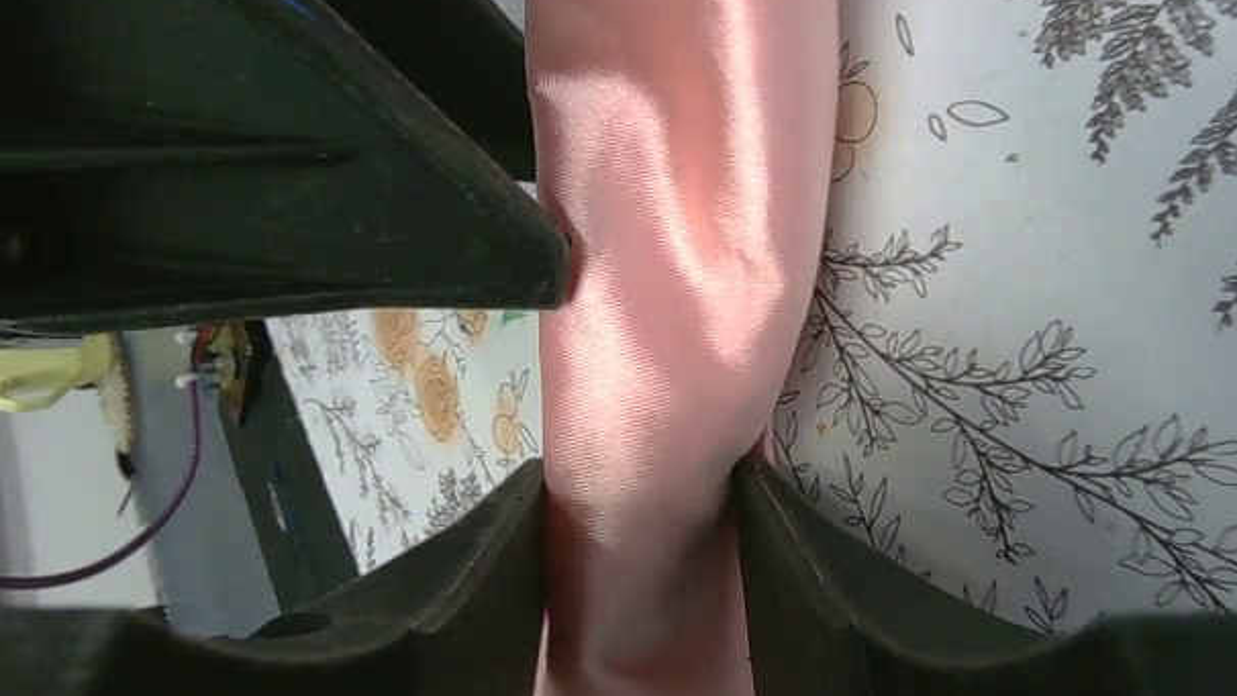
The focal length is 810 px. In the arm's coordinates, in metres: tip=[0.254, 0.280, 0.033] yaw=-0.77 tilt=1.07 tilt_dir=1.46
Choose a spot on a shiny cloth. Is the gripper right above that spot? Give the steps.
Shiny cloth: at (682, 35)
Spot straight below the gripper: (719, 460)
Offset right in the image ~ 0.025 m, after correcting for the viewing angle (in raw pixels, the point is left of the landing spot)
Offset up in the image ~ 0.070 m
Image right, in the arm's axes = (cos(yaw), sin(yaw)) = (cos(-0.77), sin(-0.77)) = (0.718, -0.696)
Image up, in the arm's axes = (-sin(yaw), cos(yaw)) = (0.696, 0.718)
Move = offset right * image right + offset up * image up = 0.025 * (0.718, -0.696) + 0.070 * (0.696, 0.718) = (0.067, 0.033) m
New position = tip + move = (0.254, 0.280) + (0.067, 0.033) = (0.321, 0.313) m
Distance to move = sqrt(0.067**2 + 0.033**2) = 0.075 m
Lined up (within 0.02 m)? 0.075 >= 0.02, so no
